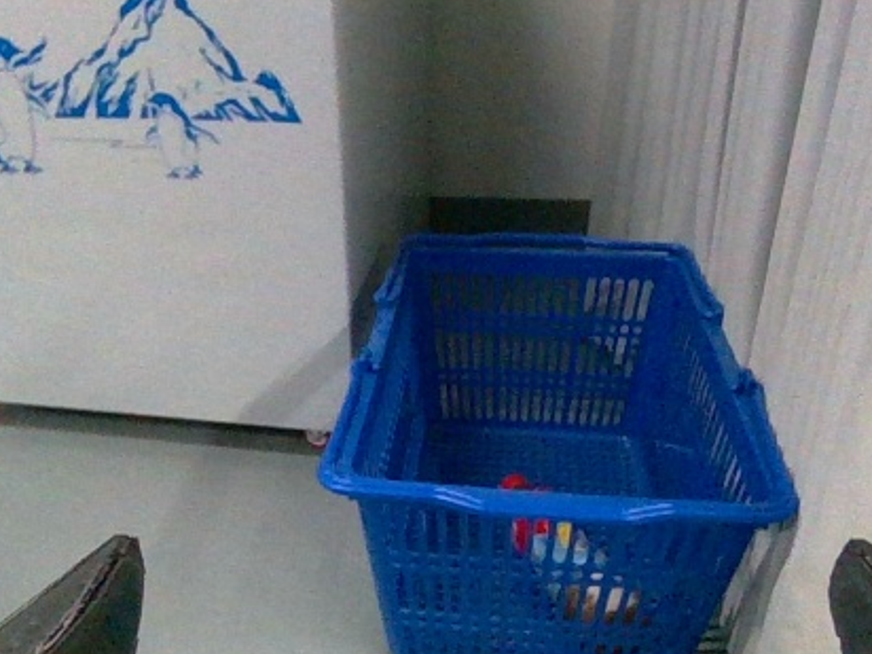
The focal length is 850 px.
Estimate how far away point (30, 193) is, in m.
0.805
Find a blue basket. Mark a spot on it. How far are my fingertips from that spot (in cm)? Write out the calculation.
Where the fingertips would meet: at (477, 570), depth ~ 10.0 cm
Blue basket: at (568, 365), depth ~ 95.6 cm
Forward = object depth - fingertip depth = 95.6 - 10.0 = 85.6 cm
Right of the fingertips ~ 17.0 cm
Down from the fingertips ~ -4.0 cm
Distance = sqrt(forward**2 + right**2 + down**2) = sqrt(85.6**2 + 17.0**2 + (-4.0)**2) = 87.4 cm
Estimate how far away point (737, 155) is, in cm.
69.7
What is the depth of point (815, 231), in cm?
54.3
